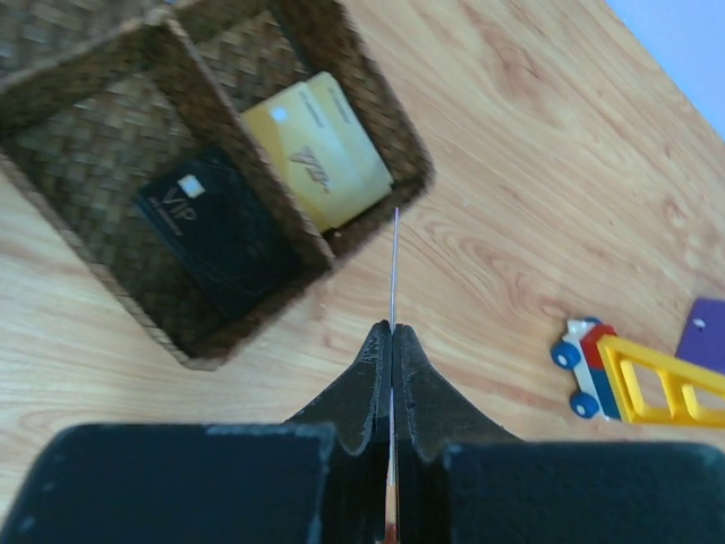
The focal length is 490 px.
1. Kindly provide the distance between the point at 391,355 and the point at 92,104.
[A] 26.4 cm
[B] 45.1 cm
[A]
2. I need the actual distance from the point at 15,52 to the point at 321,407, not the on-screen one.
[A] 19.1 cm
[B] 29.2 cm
[B]
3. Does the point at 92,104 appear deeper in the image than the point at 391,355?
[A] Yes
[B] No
[A]
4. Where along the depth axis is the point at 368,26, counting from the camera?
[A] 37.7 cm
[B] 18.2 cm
[A]
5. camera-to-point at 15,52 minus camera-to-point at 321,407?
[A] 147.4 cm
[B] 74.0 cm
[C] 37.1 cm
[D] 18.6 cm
[D]
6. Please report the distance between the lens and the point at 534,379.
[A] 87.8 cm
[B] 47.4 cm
[B]
